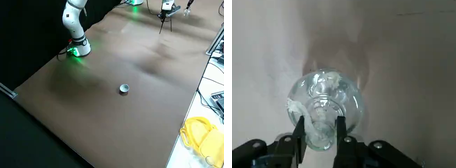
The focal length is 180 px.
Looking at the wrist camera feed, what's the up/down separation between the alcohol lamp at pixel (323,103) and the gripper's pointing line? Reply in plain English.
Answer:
Relative to where the jaws point in the wrist view, the alcohol lamp at pixel (323,103) is 0.7 inches up.
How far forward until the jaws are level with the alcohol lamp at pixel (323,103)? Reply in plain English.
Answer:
Moving straight along its axis, the tool tip reaches the level of the alcohol lamp at pixel (323,103) after 0.4 inches.
